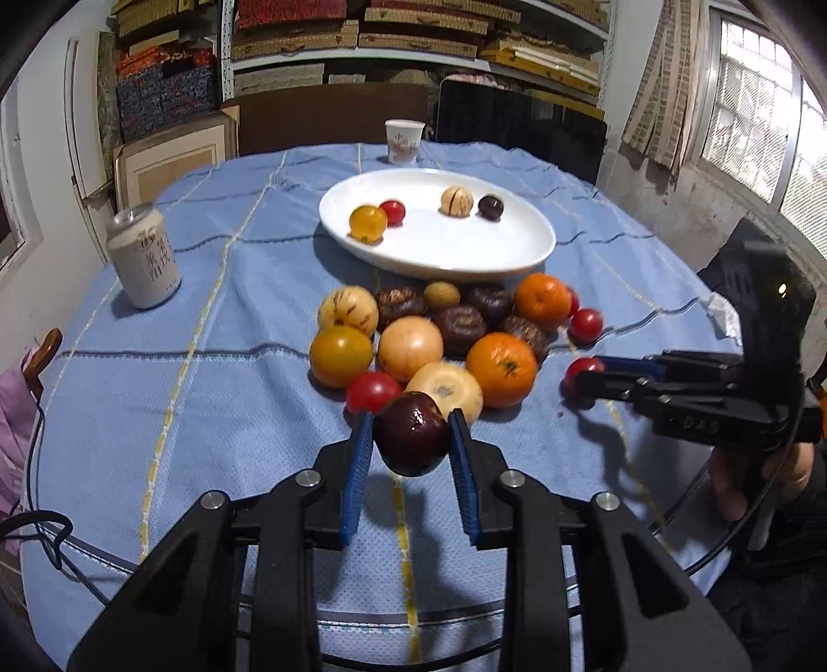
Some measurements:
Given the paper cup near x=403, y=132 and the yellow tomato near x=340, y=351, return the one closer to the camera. The yellow tomato.
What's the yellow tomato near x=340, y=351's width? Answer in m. 0.038m.
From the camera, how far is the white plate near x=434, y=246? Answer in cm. 31.3cm.
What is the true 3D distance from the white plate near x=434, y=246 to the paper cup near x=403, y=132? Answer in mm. 327mm.
